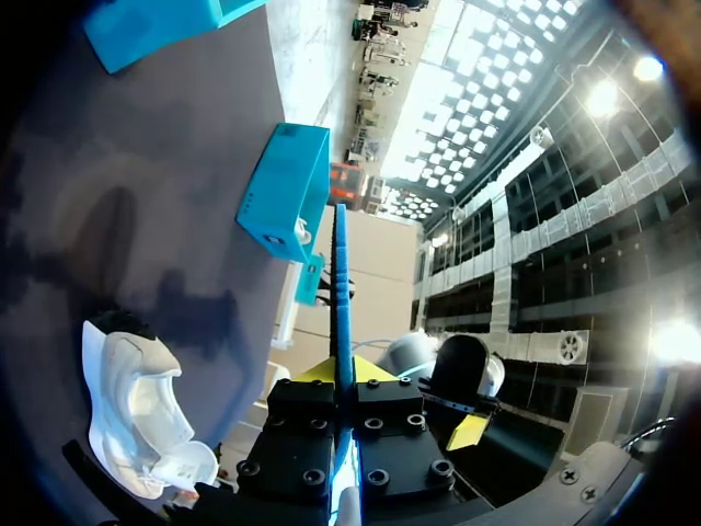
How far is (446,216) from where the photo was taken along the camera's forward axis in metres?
7.57

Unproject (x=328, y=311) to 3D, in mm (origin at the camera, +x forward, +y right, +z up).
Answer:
(2355, -211, -446)

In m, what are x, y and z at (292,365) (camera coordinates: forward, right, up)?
(2.130, -0.555, -0.969)

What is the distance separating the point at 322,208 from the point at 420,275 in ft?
24.20

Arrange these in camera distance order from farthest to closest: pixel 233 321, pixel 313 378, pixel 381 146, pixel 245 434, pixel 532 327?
pixel 381 146 → pixel 532 327 → pixel 245 434 → pixel 233 321 → pixel 313 378

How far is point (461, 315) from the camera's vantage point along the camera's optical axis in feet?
18.90

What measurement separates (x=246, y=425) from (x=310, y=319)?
1.39 metres

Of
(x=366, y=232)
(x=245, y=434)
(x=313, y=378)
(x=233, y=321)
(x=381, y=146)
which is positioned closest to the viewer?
(x=313, y=378)

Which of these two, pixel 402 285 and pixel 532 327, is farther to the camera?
pixel 532 327

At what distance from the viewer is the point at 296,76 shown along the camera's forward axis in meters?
2.08

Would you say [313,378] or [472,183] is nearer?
[313,378]

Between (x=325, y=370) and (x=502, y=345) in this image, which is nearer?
(x=325, y=370)

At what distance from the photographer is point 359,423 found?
68 millimetres

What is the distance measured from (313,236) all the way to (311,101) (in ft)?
10.62

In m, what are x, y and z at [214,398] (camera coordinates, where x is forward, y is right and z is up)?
(0.465, -0.354, -0.342)

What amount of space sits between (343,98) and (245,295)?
545.2 centimetres

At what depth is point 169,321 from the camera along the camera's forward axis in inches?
11.18

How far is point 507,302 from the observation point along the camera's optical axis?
157.71 inches

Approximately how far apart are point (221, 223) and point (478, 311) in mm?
6085

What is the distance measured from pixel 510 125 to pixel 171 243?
7.54m

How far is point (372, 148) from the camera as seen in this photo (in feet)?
21.66

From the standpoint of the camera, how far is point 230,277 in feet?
1.65

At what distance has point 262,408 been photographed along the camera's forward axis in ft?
6.22
